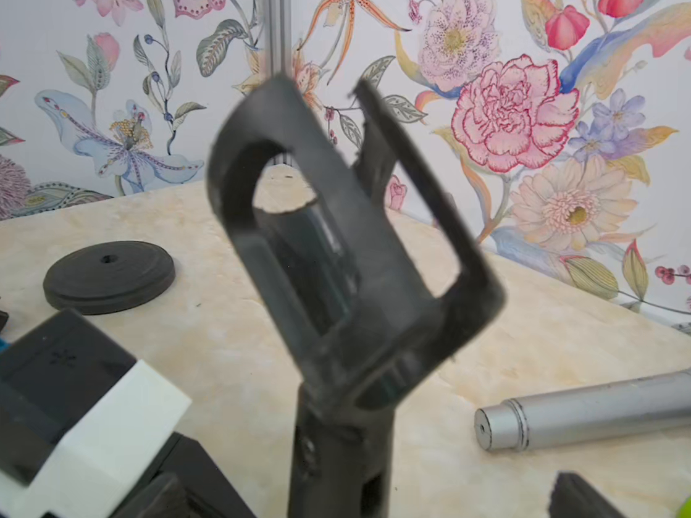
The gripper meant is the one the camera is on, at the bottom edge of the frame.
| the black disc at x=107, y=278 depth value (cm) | 39.1 |
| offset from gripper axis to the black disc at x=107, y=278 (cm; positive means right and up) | (-24.8, -9.5) |
